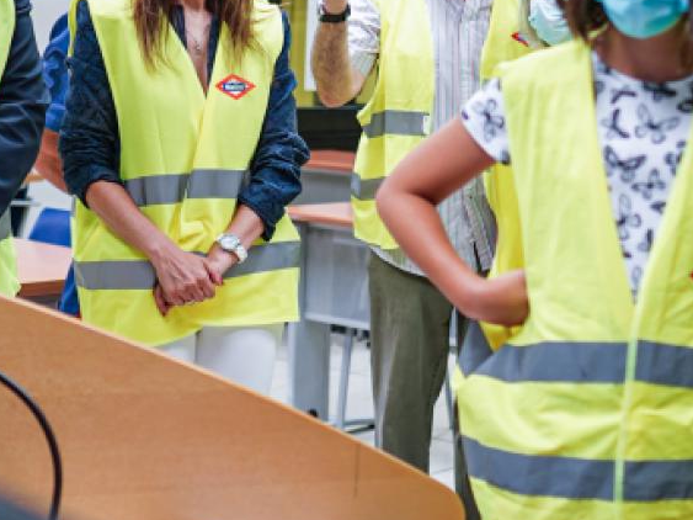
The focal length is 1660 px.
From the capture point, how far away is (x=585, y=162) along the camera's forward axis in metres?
1.80

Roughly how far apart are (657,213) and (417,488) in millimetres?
393

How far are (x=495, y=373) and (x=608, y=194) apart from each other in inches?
9.2

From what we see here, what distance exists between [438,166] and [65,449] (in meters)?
0.56

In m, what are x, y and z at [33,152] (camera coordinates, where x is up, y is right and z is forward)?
(0.16, -0.47, 2.53)

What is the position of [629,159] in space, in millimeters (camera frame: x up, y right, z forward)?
(110, 312, 1808)

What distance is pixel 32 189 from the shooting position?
7.03m

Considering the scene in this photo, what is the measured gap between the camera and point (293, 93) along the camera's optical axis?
126 inches

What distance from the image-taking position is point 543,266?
1811mm

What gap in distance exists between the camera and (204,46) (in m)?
3.06

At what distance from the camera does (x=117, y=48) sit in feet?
9.76

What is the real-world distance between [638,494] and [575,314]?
0.66 ft

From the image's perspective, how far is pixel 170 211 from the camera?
3047 mm

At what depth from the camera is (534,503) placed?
5.78 ft

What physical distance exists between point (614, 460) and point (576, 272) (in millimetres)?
205

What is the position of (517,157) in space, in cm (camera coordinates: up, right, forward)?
(12, 19, 187)

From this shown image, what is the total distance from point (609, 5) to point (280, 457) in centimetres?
61

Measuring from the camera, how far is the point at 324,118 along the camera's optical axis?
7.79 meters
